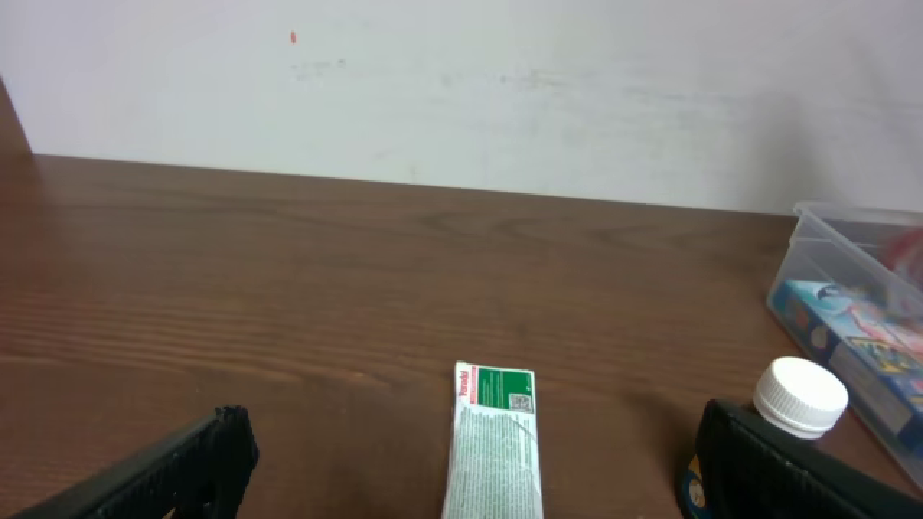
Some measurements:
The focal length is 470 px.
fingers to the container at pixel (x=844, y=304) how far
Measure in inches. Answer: 15.4
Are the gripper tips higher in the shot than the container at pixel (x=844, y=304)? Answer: no
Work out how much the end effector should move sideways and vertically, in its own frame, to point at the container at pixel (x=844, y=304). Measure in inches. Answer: right by 11.4; down by 4.5
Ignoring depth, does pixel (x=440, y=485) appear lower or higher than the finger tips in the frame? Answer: lower
